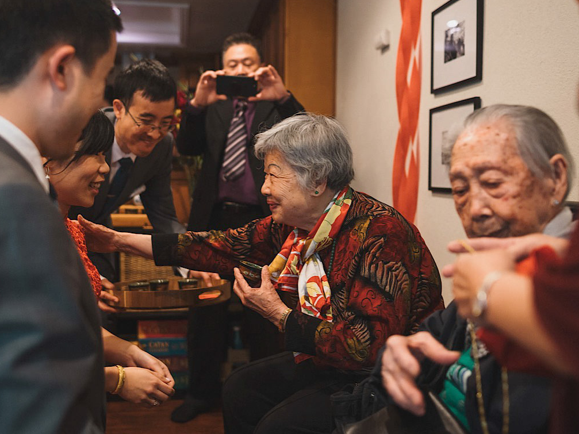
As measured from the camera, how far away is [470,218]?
1.20m

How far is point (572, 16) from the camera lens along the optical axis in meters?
1.53

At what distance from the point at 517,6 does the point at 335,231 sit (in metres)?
0.94

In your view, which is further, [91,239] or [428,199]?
[428,199]

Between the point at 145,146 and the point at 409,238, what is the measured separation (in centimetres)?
117

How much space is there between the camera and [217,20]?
5753 millimetres

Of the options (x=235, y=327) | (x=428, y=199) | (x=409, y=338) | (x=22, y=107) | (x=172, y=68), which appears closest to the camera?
(x=22, y=107)

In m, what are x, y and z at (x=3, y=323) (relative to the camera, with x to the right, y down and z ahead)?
(-0.34, 0.13, 0.64)

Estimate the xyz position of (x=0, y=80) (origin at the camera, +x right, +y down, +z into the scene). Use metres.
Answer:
(-0.41, -0.20, 0.76)

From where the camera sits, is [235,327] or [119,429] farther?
[235,327]

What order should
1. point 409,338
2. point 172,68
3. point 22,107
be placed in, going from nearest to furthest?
point 22,107 < point 409,338 < point 172,68

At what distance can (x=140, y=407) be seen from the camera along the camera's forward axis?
9.49 feet

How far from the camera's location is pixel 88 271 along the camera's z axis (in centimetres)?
158

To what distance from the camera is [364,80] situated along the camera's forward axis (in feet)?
11.0

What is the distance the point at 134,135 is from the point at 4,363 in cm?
164

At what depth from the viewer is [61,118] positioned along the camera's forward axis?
0.80 m

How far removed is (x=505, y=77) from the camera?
6.15ft

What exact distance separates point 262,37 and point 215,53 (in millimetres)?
2249

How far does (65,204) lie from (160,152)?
3.00 feet

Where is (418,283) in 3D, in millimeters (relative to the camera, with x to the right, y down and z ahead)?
(377, 195, 1629)

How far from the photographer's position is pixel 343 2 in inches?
150

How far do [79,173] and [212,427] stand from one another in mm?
1606
